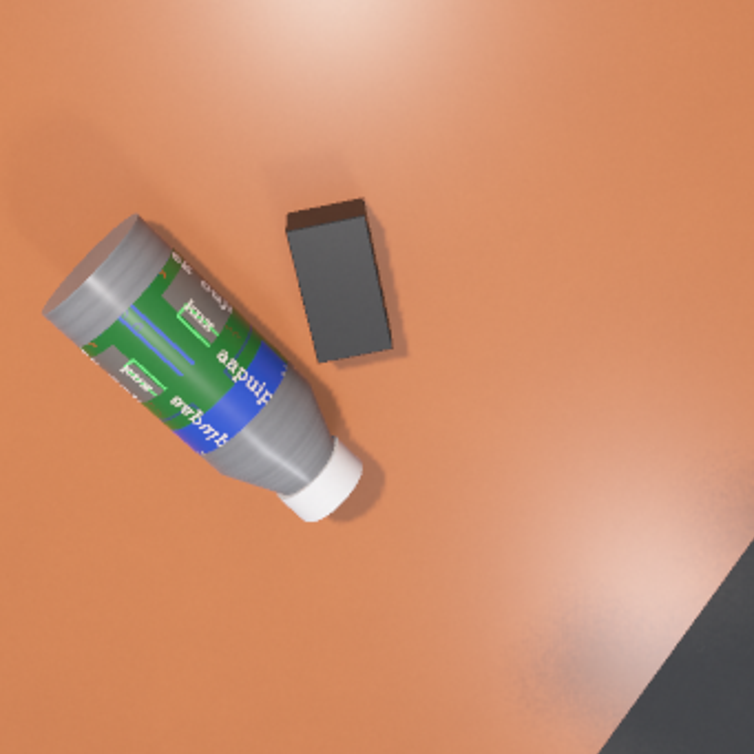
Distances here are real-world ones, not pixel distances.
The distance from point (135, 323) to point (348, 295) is 2.8 inches.
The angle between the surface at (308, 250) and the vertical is 90°.
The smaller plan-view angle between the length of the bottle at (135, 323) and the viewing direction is 37°.
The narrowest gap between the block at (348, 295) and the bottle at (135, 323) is 0.3 inches.
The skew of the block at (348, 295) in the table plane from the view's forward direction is 7°.
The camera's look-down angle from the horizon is 65°.
